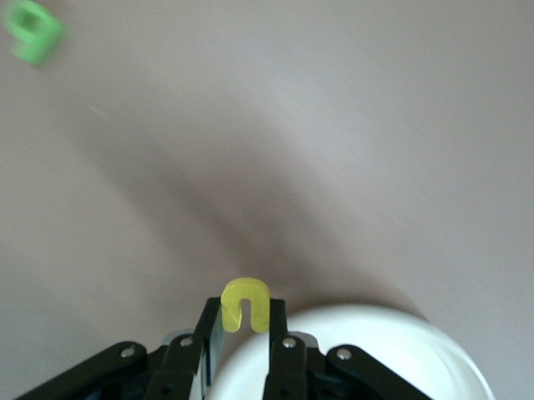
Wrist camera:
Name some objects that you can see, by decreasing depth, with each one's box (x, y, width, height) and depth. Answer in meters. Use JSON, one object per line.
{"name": "white plate", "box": [209, 305, 285, 95], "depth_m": 0.229}
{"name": "green plastic letter", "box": [3, 0, 62, 65], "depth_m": 0.195}

